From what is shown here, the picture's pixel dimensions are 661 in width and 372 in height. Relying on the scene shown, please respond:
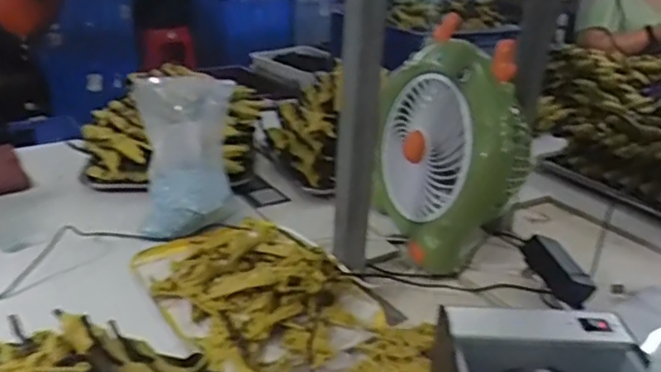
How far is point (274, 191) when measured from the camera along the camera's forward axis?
2.979ft

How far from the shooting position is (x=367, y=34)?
58.5 centimetres

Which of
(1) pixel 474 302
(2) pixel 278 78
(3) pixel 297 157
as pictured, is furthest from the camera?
(2) pixel 278 78

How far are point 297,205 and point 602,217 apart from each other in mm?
457

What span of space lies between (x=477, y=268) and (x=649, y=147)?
0.389 m

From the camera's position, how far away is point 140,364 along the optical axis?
473mm

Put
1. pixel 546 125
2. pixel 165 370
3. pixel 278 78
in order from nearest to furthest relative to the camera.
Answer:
1. pixel 165 370
2. pixel 546 125
3. pixel 278 78

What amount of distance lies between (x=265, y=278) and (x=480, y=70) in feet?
1.057

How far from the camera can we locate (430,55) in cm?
75.6

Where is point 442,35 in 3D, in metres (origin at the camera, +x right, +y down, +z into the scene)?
(0.136, -0.184, 0.738)

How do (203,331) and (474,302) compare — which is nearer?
(203,331)

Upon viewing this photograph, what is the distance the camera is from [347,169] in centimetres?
65.1

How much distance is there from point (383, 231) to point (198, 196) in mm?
254

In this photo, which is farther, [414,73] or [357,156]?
[414,73]

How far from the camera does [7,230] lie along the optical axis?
77.5cm

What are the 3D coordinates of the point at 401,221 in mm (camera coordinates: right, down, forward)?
(94, 46, 797)

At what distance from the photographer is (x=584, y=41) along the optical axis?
6.141 feet

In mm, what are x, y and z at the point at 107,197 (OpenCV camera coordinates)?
(-314, 17, 854)

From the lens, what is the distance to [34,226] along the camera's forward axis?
78.3 cm

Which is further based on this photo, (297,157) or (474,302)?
(297,157)

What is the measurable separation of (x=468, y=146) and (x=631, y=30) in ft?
4.182

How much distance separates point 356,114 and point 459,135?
0.145 meters

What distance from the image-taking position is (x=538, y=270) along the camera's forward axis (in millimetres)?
706
